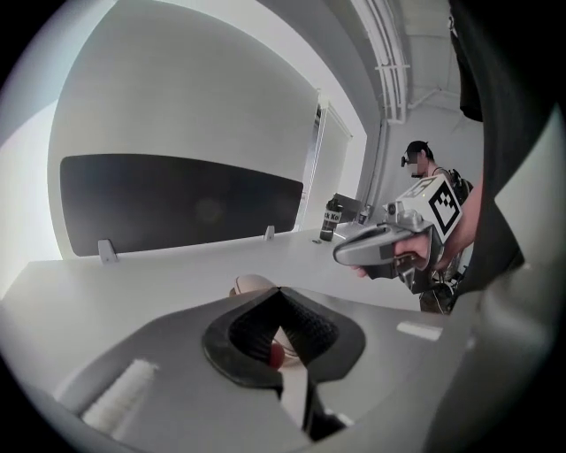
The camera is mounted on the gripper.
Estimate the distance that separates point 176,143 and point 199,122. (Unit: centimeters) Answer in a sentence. The distance from point 176,143 to point 199,122 is 11.9 centimetres.
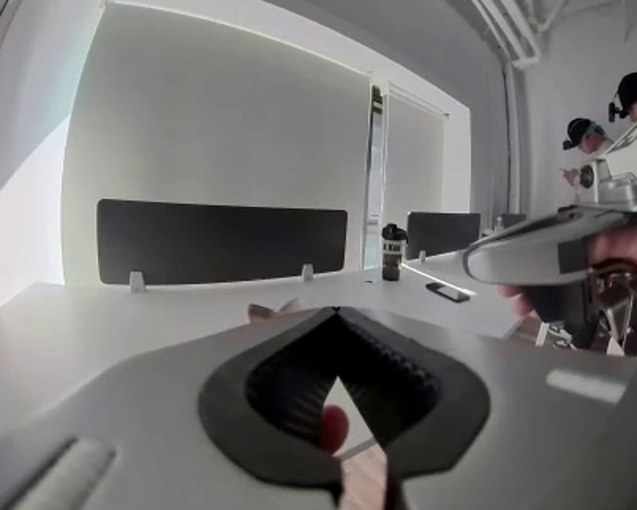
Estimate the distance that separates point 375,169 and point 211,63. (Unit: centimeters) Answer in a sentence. The distance from point 375,169 to point 211,63 is 96.7 centimetres.
